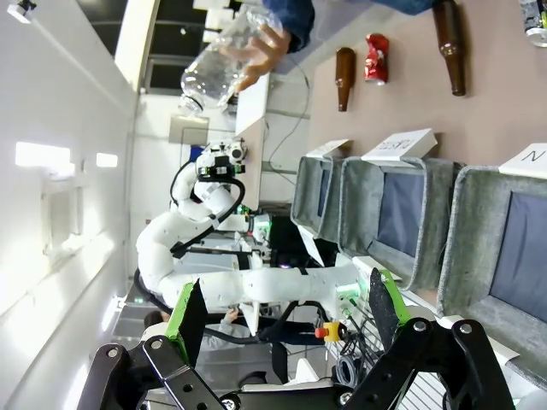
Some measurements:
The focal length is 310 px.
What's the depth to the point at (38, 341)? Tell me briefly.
Looks like 5.8 ft.
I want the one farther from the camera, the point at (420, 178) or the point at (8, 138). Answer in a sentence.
The point at (8, 138) is further.
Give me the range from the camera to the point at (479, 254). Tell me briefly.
1.3 ft.
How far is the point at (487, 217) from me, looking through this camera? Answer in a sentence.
It's 1.3 ft away.
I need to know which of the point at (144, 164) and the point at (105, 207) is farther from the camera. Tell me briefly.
The point at (144, 164), I'd say.
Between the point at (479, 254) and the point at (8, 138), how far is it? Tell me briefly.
Roughly 8.1 ft in a straight line.
